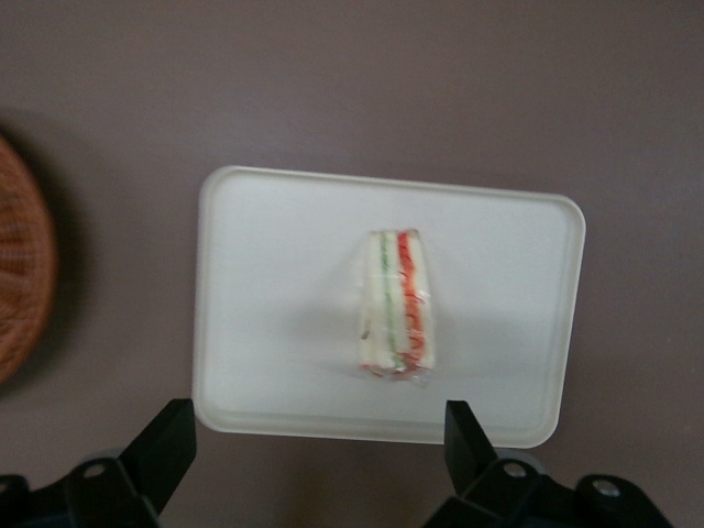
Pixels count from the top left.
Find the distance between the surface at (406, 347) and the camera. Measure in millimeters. ~413 millimeters
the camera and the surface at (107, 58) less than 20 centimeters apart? Nope
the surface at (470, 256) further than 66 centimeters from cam Nope
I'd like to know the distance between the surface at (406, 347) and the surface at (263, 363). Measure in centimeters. ~14.5 centimeters
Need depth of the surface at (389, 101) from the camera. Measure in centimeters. ~40.8 centimeters
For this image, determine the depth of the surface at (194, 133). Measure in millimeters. ~403 millimeters
